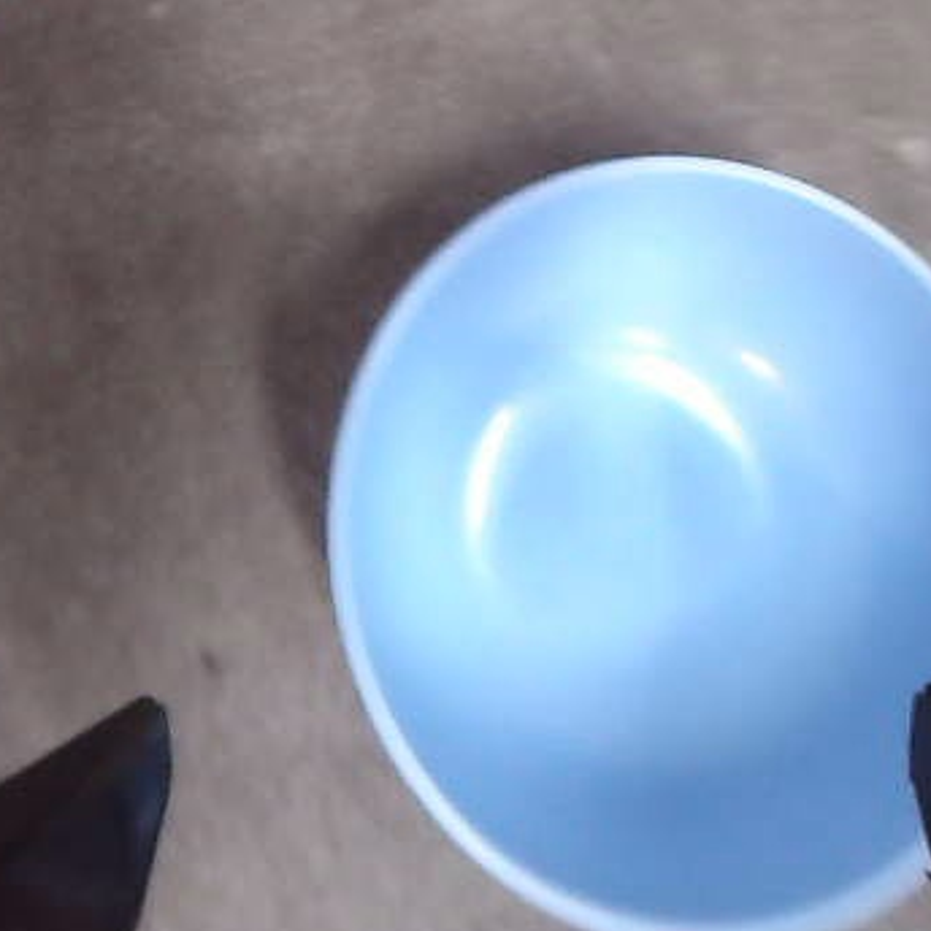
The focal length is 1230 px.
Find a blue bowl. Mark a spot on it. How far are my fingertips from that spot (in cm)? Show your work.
Where the fingertips would meet: pixel (555, 727), depth ≈ 12.3 cm
Blue bowl: pixel (691, 472), depth ≈ 26.5 cm
Forward = object depth − fingertip depth = 26.5 − 12.3 = 14.2 cm
Right of the fingertips ≈ 3.1 cm
Down from the fingertips ≈ -2.1 cm
Straight-line distance = √(forward² + right² + down²) = √(14.2² + 3.1² + (-2.1)²) = 14.7 cm
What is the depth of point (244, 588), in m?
0.248
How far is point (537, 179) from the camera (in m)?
0.279
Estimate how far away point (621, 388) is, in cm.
26.2
